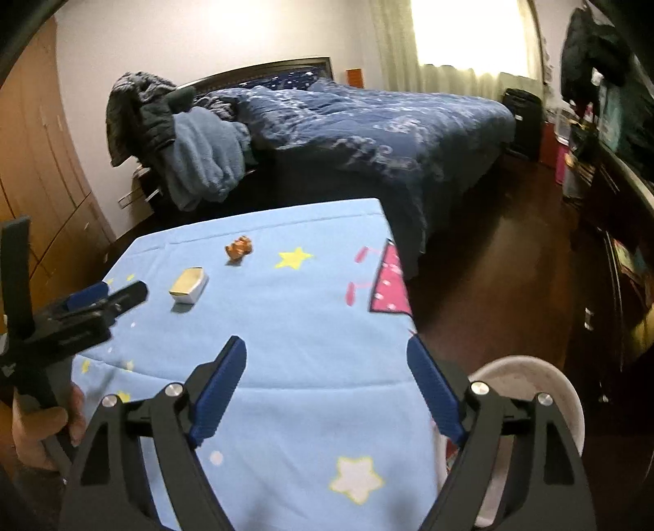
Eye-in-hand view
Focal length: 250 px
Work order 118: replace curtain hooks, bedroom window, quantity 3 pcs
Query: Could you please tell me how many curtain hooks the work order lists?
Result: 3 pcs
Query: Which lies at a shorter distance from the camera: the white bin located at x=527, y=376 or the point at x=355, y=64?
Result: The white bin located at x=527, y=376.
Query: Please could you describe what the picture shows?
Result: It shows a bedroom seen from a gripper camera, with a pale blue star-patterned cloth holding two small objects in front, a bed and a pile of clothes behind, and a curtained window at the back.
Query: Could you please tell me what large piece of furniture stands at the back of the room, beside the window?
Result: It is a bed with blue patterned bedding.
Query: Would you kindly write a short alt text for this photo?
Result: A gripper with blue-padded fingers reaches over a light blue cloth with small objects on it in a bedroom.
